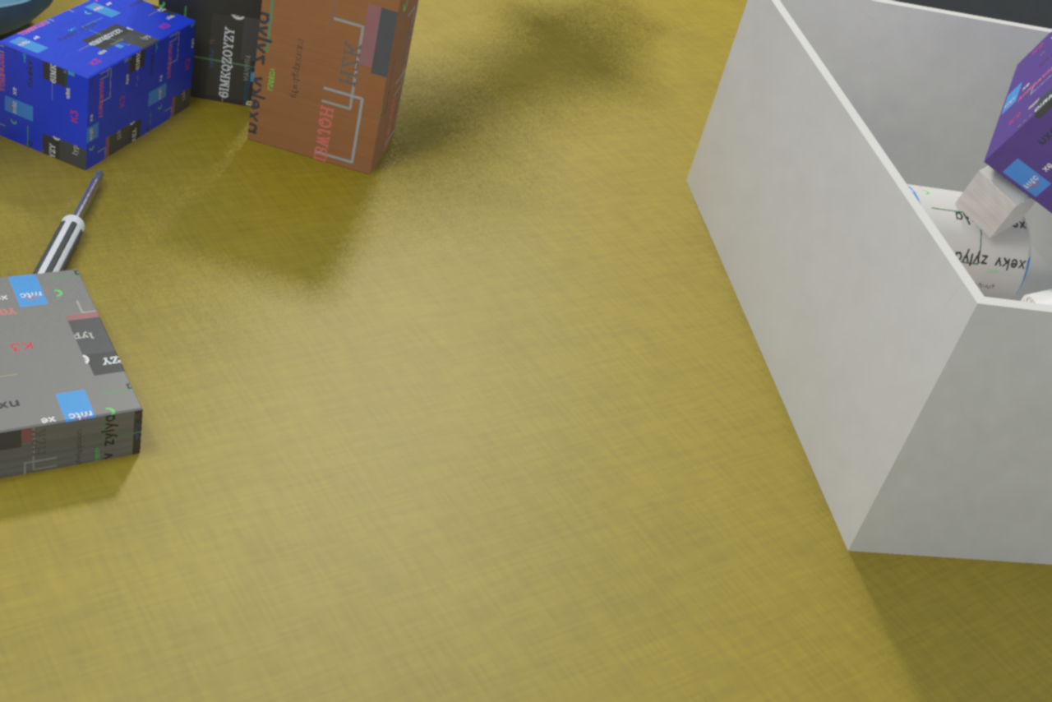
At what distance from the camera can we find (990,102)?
101.6 cm

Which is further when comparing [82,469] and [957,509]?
[957,509]

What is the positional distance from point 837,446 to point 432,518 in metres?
0.240

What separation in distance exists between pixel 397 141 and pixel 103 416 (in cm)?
40.9

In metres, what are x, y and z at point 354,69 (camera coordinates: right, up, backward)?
(-0.116, 0.191, -0.884)

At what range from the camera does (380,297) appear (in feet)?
2.665

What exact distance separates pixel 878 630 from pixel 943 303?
0.172 meters

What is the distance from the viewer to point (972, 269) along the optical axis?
0.898m

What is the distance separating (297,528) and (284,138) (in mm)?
374

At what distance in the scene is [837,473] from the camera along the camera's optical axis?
2.432ft

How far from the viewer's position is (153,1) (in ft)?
3.523

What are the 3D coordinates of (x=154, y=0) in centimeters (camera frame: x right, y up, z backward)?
(-30.7, 28.9, -107.6)

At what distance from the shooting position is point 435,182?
94.1cm

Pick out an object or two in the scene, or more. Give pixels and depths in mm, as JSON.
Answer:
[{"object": "screwdriver", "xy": [67, 233], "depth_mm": 767}]

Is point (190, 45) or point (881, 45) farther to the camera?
point (881, 45)

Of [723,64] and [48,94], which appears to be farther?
[723,64]

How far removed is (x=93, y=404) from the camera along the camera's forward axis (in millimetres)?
633

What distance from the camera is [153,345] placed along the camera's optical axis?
727 millimetres
